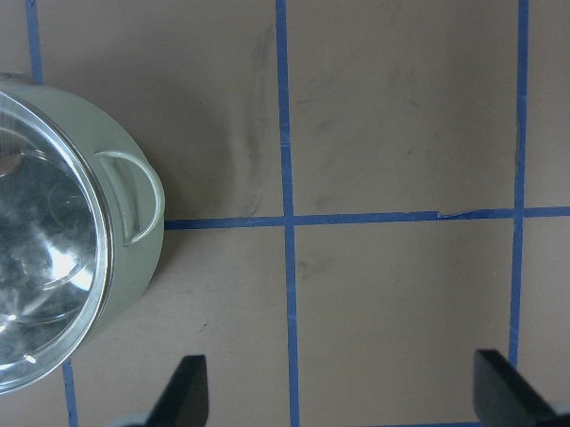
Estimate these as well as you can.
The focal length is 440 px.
The off-center distance of the pot at pixel 95,275 from the gripper centerline is 17 cm left.
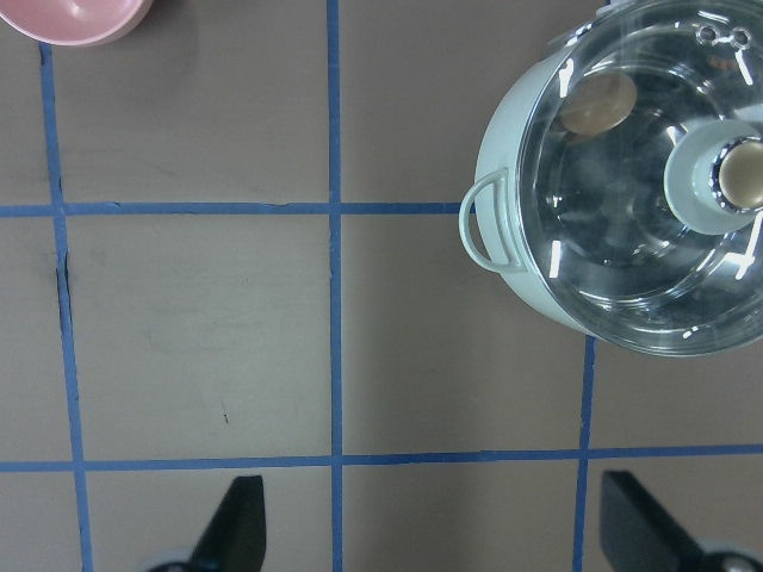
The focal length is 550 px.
The off-center distance of the pot at pixel 615,196 from the gripper centerline is 18 cm right.
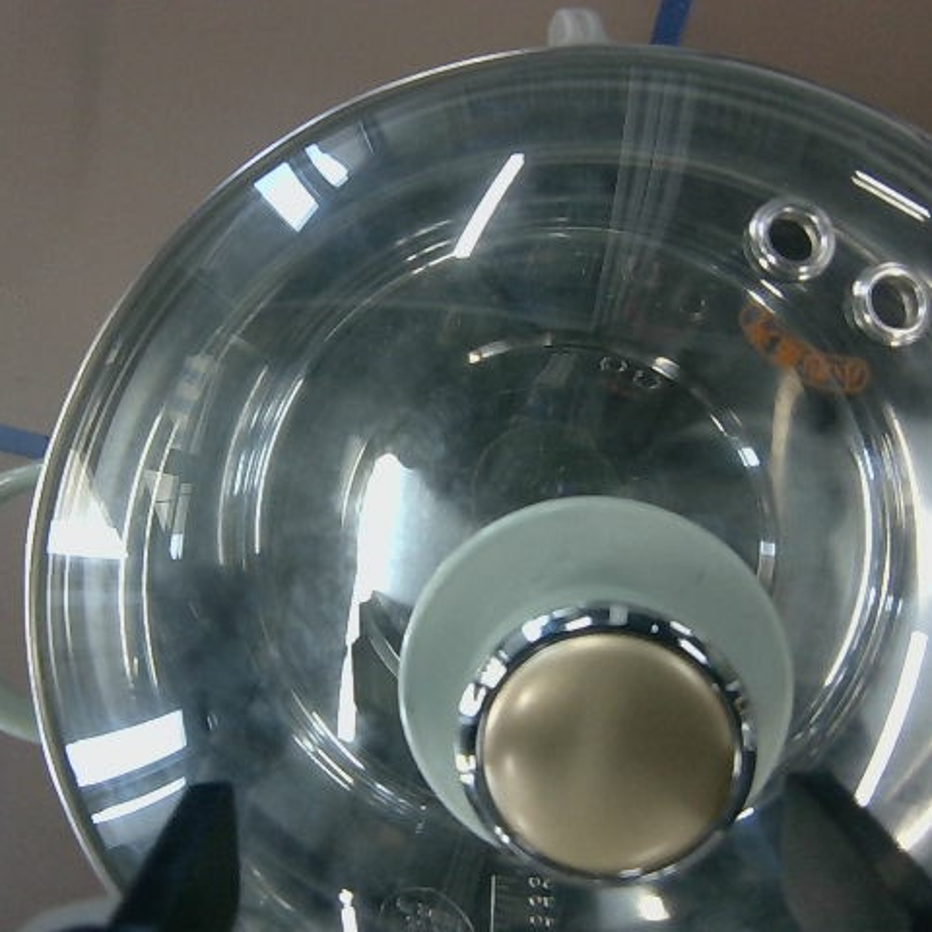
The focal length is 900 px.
The off-center distance of the pot at pixel 684,554 from the gripper centerline is 3 cm right.
